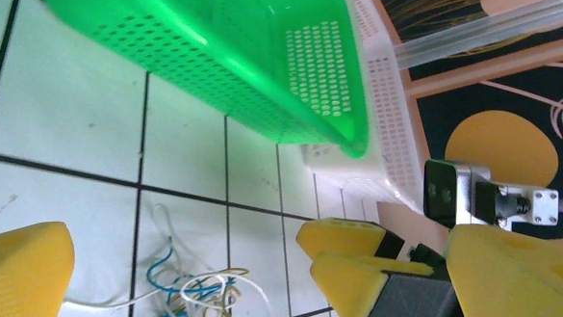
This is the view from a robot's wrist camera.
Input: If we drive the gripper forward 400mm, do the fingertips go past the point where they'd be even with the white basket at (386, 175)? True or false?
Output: true
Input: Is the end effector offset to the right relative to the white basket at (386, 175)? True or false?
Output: false
